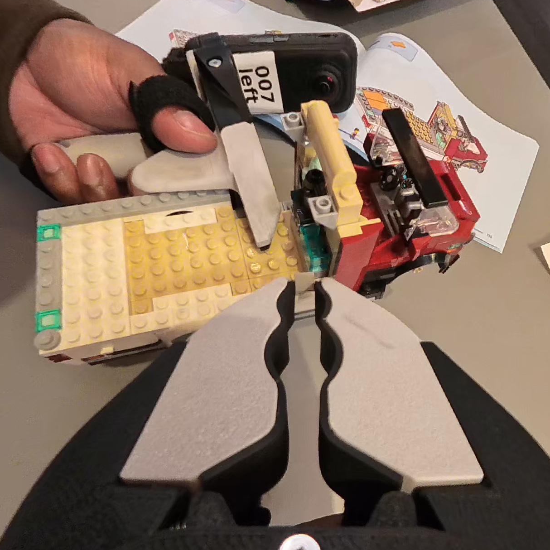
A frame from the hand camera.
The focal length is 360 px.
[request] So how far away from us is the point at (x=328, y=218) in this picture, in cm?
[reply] 12.0 centimeters
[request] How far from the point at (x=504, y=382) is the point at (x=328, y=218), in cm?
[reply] 19.4 centimeters
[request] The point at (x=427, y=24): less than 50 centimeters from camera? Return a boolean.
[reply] true
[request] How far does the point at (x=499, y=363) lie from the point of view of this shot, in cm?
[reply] 23.2 centimeters
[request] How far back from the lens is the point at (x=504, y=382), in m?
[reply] 0.226 meters
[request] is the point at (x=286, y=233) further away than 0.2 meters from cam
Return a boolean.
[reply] false
